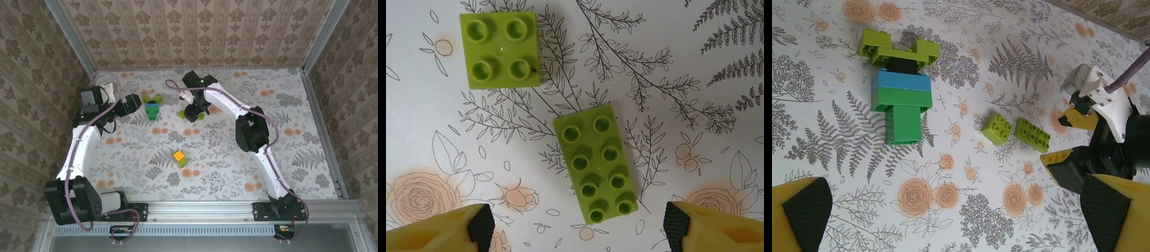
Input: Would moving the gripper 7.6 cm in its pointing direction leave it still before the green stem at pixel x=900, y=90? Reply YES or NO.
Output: YES
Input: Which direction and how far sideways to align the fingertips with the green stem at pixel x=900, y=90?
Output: 5.7 cm left
